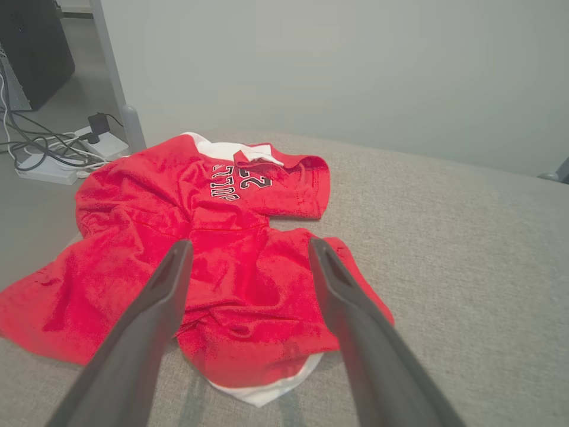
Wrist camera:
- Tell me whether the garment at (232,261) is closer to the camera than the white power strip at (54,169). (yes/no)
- yes
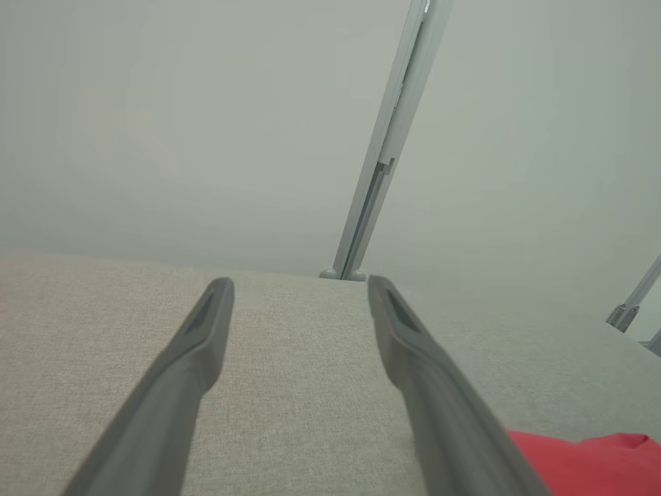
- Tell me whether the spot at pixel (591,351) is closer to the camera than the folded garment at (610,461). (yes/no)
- no
